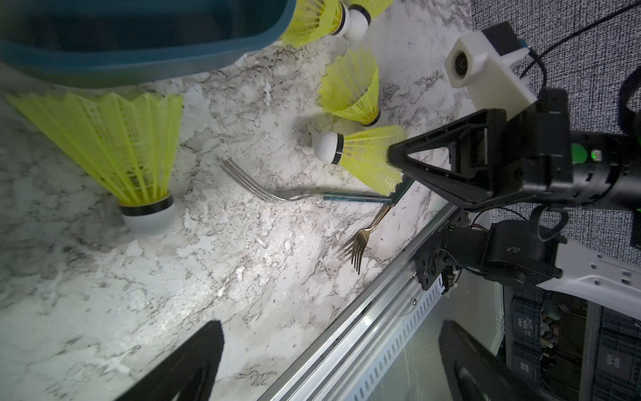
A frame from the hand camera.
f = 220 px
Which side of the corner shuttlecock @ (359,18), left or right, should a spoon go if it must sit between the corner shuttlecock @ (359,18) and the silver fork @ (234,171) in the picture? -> Left.
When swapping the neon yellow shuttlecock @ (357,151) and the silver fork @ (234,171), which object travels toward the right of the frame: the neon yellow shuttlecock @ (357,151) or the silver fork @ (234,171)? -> The silver fork.
